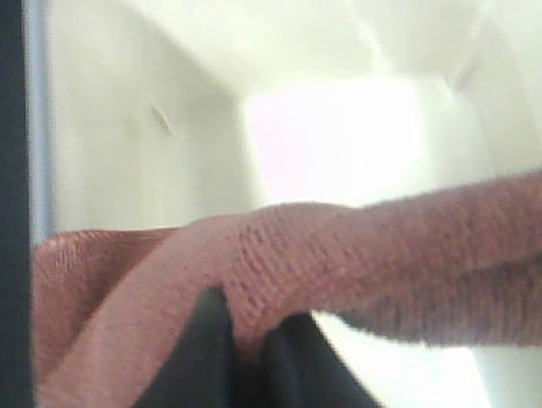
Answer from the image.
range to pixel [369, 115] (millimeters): 468
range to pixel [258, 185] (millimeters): 461
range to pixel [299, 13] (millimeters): 385
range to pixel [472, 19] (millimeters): 408
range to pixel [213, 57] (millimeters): 424
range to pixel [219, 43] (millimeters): 407
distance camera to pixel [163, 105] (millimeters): 451
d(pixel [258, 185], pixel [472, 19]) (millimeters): 163
